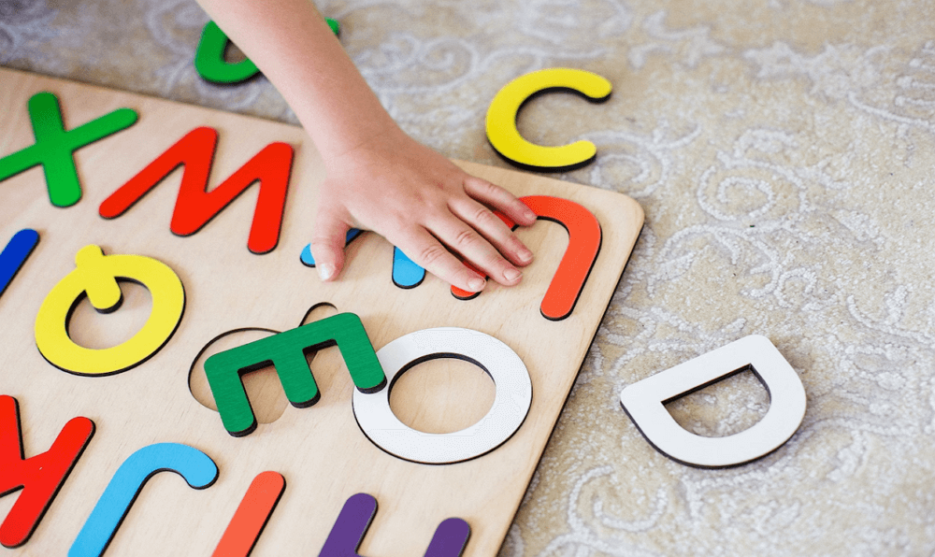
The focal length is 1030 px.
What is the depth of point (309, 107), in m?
0.346
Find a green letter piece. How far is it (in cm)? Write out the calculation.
Pixel: (291, 367)
Edge pixels: (212, 392), (369, 341)
Size in the image = sqrt((369 - 212)^2 + (392 - 341)^2) = 165 px
True size ≈ 5.0 cm
Distance = focal length * true size / size in the image = 1030 * 5.0 / 165 = 31.2 cm
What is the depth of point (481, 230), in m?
0.337
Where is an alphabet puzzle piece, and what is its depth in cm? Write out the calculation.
Pixel: (704, 376)
Edge pixels: (631, 419), (803, 389)
Size in the image = sqrt((803 - 631)^2 + (419 - 389)^2) = 175 px
True size ≈ 5.1 cm
Distance = focal length * true size / size in the image = 1030 * 5.1 / 175 = 30.0 cm
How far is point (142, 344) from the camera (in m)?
0.328
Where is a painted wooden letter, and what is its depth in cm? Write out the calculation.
Pixel: (219, 196)
Edge pixels: (107, 198), (286, 189)
Size in the image = sqrt((286 - 107)^2 + (198 - 189)^2) = 179 px
True size ≈ 6.4 cm
Distance = focal length * true size / size in the image = 1030 * 6.4 / 179 = 36.8 cm
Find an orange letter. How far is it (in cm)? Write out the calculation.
Pixel: (573, 253)
Edge pixels: (549, 319), (571, 201)
Size in the image = sqrt((571 - 549)^2 + (319 - 201)^2) = 120 px
True size ≈ 3.9 cm
Distance = focal length * true size / size in the image = 1030 * 3.9 / 120 = 33.5 cm
